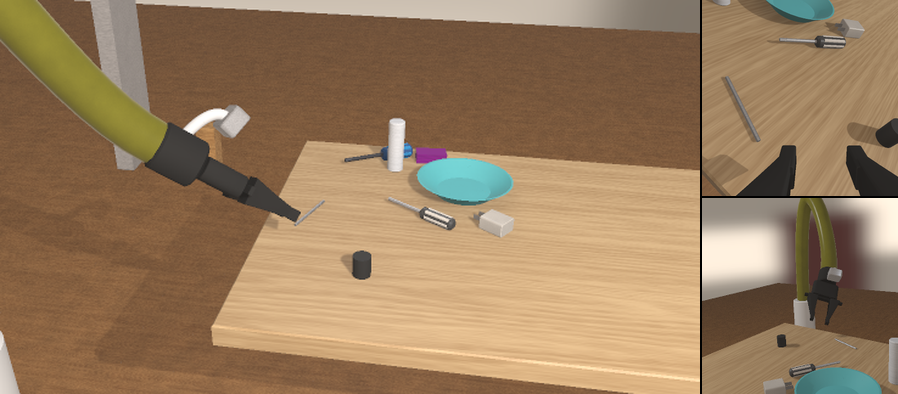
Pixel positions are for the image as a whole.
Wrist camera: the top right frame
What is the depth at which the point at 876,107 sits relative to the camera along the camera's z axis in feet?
0.789

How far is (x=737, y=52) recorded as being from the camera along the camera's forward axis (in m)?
0.223

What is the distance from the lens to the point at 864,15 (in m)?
0.428

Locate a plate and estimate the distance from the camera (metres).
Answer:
(803, 9), 0.339 metres

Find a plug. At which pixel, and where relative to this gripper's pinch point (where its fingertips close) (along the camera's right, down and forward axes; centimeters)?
[850, 28], offset (7.6, -16.4, 19.6)

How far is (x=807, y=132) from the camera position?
7.25 inches

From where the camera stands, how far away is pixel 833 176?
0.164 metres

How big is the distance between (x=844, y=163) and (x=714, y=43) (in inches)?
8.11

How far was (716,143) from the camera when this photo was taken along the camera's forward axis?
0.151 metres

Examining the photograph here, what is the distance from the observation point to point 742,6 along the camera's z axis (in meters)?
0.290

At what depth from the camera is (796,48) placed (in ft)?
0.869

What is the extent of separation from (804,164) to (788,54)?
0.153 metres

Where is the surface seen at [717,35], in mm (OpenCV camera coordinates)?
(-107, -80, 231)

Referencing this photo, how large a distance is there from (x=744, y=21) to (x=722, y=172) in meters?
0.217

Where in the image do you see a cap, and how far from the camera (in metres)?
(893, 133), 0.186 metres

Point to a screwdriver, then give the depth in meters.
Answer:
(821, 41), 0.270 meters

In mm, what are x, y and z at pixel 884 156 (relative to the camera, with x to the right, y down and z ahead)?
(94, 65, 195)

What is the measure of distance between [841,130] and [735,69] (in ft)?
0.462

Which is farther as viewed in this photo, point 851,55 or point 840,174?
point 851,55

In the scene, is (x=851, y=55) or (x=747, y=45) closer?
(x=747, y=45)

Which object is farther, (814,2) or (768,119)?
(814,2)
